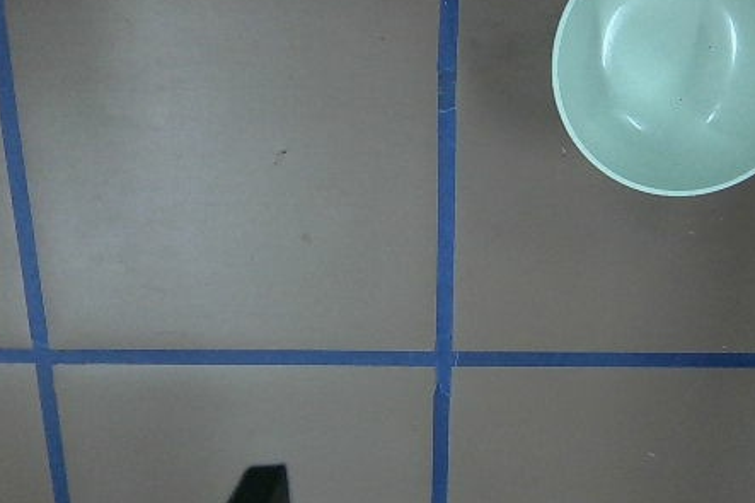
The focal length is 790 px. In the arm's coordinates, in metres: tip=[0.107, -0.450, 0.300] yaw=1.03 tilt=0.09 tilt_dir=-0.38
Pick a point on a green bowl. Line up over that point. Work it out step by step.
Green bowl: pixel (689, 65)
Going straight down, the gripper lands at: (480, 185)
Error right in the picture ≈ 0.117 m
Error up in the picture ≈ 0.067 m
Picture right, in the arm's axes = (cos(yaw), sin(yaw)) = (cos(1.03), sin(1.03)) = (0.515, 0.857)
Picture up, in the arm's axes = (-sin(yaw), cos(yaw)) = (-0.857, 0.515)
Move = error right · picture right + error up · picture up = 0.117 · (0.515, 0.857) + 0.067 · (-0.857, 0.515) = (0.003, 0.135) m
Target = tip + move = (0.107, -0.450) + (0.003, 0.135) = (0.110, -0.315) m
Length of the move = √(0.003² + 0.135²) = 0.135 m
Already lined up (within 0.02 m)? 0.135 ≥ 0.02, so no
